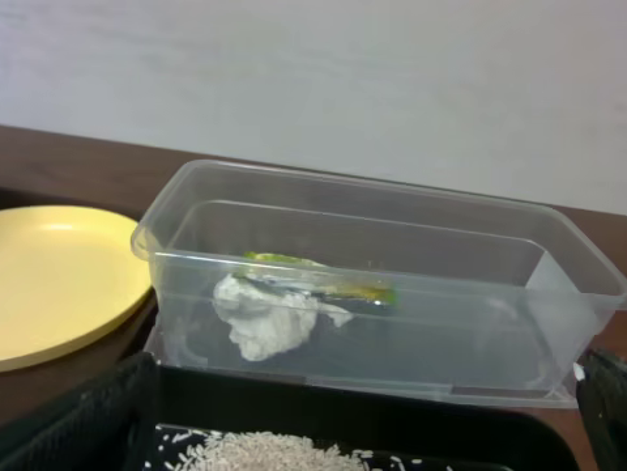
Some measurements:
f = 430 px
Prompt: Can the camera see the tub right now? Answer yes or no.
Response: yes

